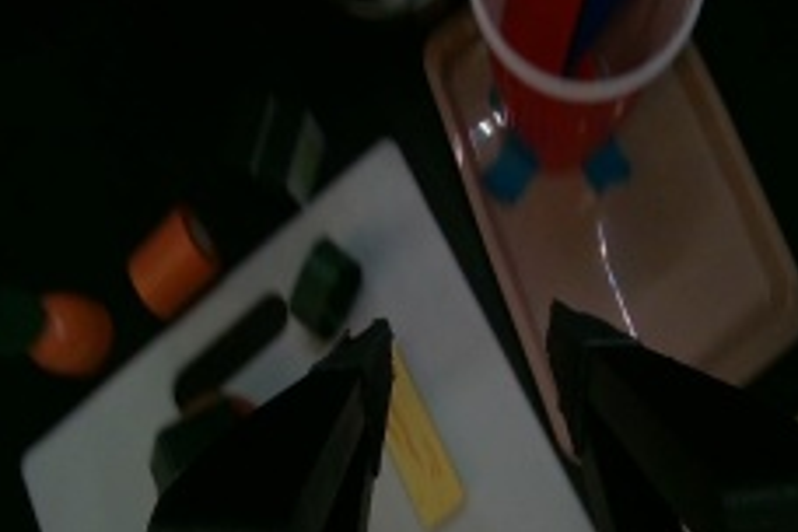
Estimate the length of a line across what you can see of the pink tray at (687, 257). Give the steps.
Actual span ≈ 15.0 cm
Opposite edges: (488, 243), (740, 149)
Span in the image = √((740 - 488)² + (243 - 149)²) = 269 px
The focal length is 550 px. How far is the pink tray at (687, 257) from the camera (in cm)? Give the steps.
Distance from the camera = focal length × actual span / span in the image = 550 × 15.0 / 269 = 30.7 cm
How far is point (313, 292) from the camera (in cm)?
30.0
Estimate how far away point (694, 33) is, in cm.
33.6
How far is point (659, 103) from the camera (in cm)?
32.9
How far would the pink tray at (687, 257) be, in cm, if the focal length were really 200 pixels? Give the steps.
Distance from the camera = focal length × actual span / span in the image = 200 × 15.0 / 269 = 11.2 cm
